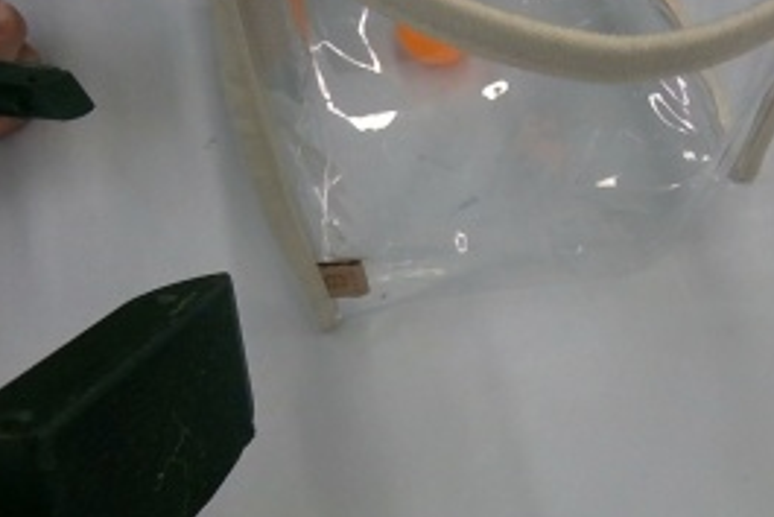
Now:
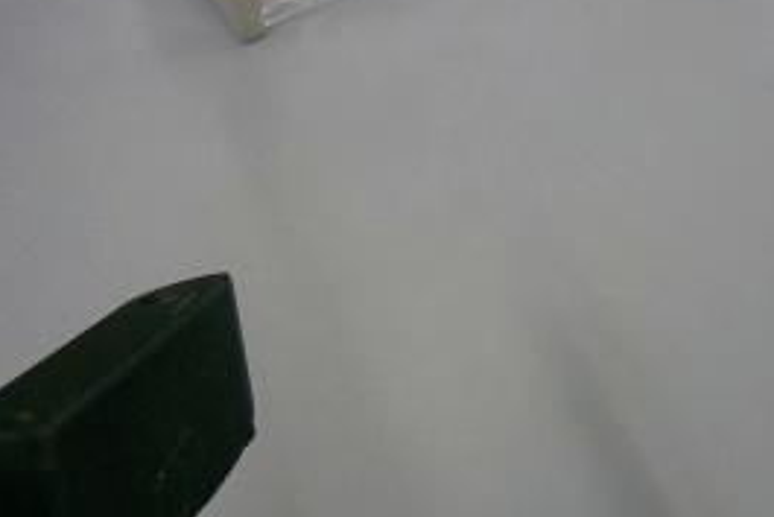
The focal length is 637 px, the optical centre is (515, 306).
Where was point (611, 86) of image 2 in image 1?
[618, 448]
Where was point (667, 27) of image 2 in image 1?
[675, 395]
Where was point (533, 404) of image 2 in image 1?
out of view
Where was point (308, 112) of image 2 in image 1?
[365, 418]
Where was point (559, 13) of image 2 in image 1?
[589, 357]
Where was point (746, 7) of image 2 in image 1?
[744, 387]
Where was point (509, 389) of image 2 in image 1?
out of view
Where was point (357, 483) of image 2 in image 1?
out of view
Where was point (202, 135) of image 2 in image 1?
[276, 423]
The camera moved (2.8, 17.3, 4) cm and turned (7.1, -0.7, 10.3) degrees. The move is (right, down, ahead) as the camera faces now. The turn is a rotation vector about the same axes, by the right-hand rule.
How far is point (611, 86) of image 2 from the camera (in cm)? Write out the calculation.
In image 1: (618, 448)
Lens distortion: small
With the camera's turn undone = (618, 448) rotated by (-7.1, 0.7, -10.3) degrees = (662, 511)
Disparity in y = 511 - 86 = 425 px
Pixels from centre = 511 - 306 = 205 px
Depth = (focal length × move down - pixels from centre × move ahead) / disparity = (637 × 17.3 - 205 × 4) / 425 = (11020.1 - 820) / 425 = 10200.1 / 425 = 24.0 cm
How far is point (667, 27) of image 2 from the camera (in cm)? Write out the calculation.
In image 1: (675, 395)
Lens distortion: small
With the camera's turn undone = (675, 395) rotated by (-7.1, 0.7, -10.3) degrees = (708, 445)
Disparity in y = 445 - 27 = 418 px
Pixels from centre = 445 - 306 = 139 px
Depth = (focal length × move down - pixels from centre × move ahead) / disparity = (637 × 17.3 - 139 × 4) / 418 = (11020.1 - 556) / 418 = 10464.1 / 418 = 25.0 cm
